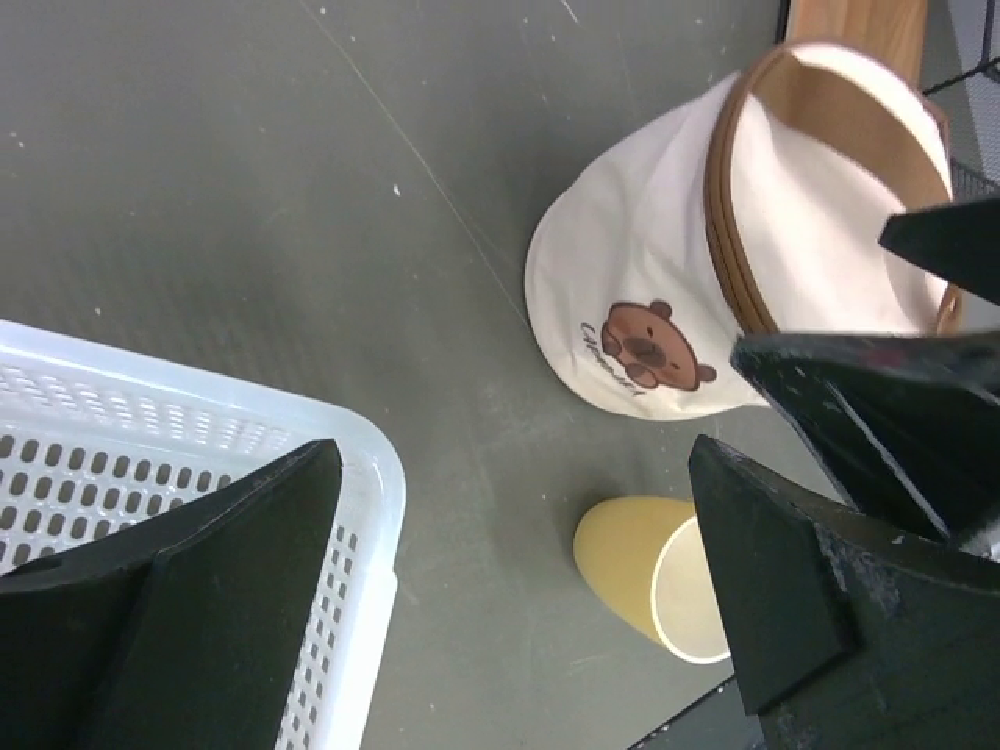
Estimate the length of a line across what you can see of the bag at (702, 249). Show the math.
True size ≈ 22.6 cm
Endpoints: (529, 317), (948, 154)
Apparent size = √((948 - 529)² + (317 - 154)²) = 450 px
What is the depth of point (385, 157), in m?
0.358
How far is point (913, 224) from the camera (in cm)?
21.1
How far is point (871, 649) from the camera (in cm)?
7.4
